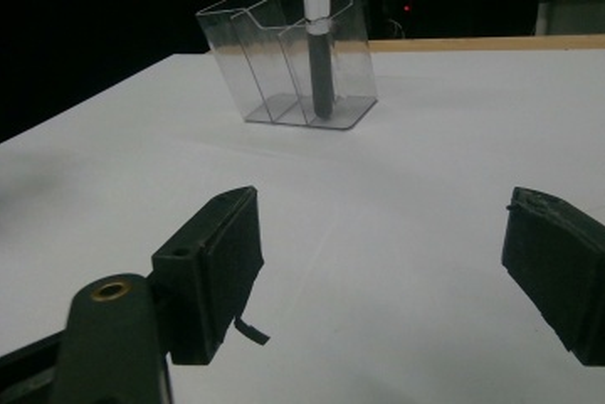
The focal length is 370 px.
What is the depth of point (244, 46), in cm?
29.3
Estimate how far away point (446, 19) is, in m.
1.583
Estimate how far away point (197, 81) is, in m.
0.491
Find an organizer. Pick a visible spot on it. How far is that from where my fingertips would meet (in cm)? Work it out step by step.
Where the fingertips would meet: at (382, 223), depth ~ 11.2 cm
Organizer: at (256, 31), depth ~ 27.7 cm
Forward = object depth - fingertip depth = 27.7 - 11.2 = 16.5 cm
Right of the fingertips ~ -8.3 cm
Down from the fingertips ~ -13.6 cm
Total distance = sqrt(forward**2 + right**2 + down**2) = sqrt(16.5**2 + (-8.3)**2 + (-13.6)**2) = 22.9 cm
